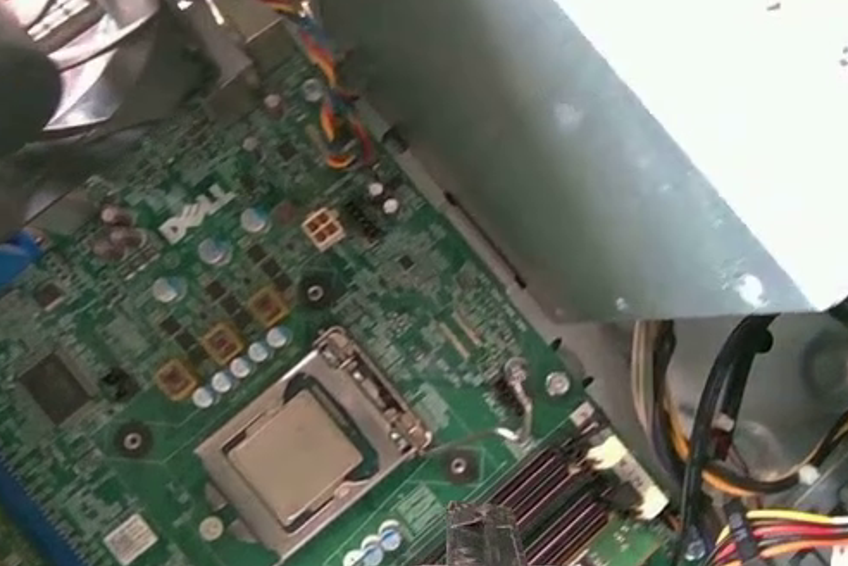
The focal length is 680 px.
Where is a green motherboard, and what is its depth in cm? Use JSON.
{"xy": [164, 385], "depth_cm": 21.7}
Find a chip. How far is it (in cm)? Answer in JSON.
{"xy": [54, 385], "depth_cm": 21.9}
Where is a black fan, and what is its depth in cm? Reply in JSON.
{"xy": [7, 114], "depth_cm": 13.7}
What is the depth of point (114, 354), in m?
0.224
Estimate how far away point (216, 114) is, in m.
0.231
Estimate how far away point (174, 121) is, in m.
0.234
